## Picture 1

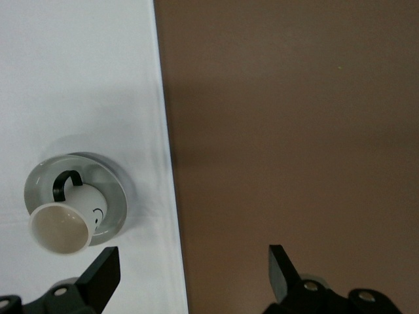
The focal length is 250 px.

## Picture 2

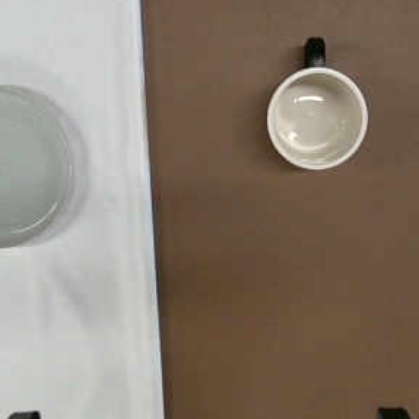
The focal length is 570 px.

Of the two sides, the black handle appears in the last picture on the right.
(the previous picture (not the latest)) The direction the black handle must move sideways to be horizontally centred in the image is right.
